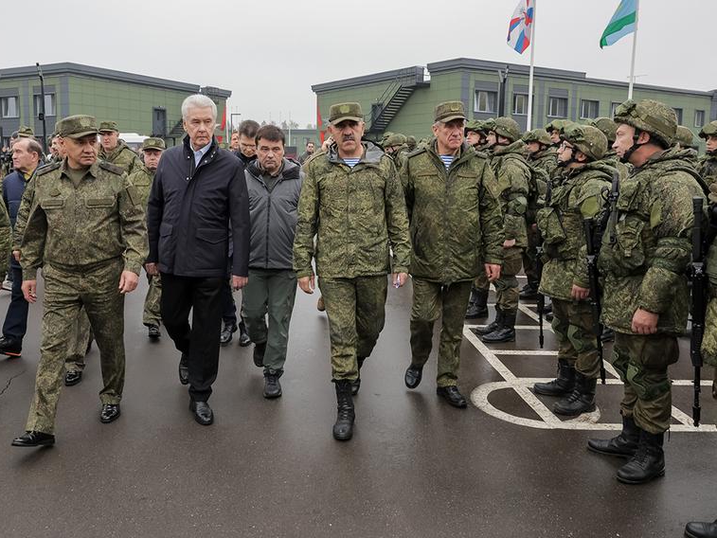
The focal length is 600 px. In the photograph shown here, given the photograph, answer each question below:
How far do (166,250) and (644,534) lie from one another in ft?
11.4

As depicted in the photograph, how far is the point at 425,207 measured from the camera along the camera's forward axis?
4.86 m

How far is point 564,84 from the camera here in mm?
36142

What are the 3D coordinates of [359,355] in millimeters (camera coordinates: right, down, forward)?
(7, 688, 4802)

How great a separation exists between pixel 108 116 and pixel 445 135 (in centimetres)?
3820

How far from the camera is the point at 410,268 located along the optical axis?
495 cm

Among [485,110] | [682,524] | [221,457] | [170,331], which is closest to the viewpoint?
[682,524]

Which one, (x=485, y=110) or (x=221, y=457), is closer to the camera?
(x=221, y=457)

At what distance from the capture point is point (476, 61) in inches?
1280

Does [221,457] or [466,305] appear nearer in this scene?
[221,457]

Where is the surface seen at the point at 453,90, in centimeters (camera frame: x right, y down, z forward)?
(515, -972, 3302)

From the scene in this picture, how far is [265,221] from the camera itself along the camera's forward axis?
206 inches

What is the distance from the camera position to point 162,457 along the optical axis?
153 inches

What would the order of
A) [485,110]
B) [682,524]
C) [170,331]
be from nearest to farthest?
[682,524] < [170,331] < [485,110]

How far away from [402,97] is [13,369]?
31.5m

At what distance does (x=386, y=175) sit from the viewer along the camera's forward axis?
14.7 ft

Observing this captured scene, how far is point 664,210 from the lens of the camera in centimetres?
347

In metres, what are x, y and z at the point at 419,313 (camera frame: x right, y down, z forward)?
(0.49, 0.36, 4.91)

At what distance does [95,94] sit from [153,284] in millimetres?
35508

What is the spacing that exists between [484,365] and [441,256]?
169 centimetres

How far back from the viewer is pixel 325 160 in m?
4.43

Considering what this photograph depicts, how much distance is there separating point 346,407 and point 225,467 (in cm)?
99

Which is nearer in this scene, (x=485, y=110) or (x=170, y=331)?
(x=170, y=331)
